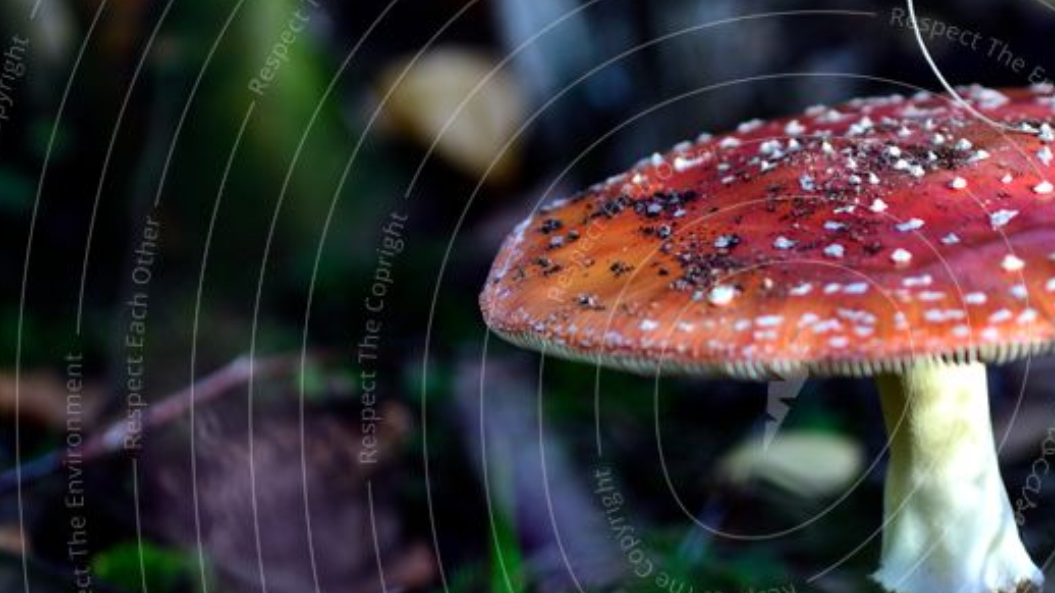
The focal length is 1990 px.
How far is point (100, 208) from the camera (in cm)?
50.7
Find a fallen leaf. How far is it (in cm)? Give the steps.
Position in the image: (455, 109)
Opposite edges: (392, 66), (512, 147)
Size in the image = √((512 − 392)² + (147 − 66)²) = 145 px
True size ≈ 3.7 cm
Depth = focal length × true size ÷ size in the image = 1990 × 3.7 ÷ 145 = 50.8 cm
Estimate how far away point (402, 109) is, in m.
0.513
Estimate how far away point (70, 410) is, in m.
0.463
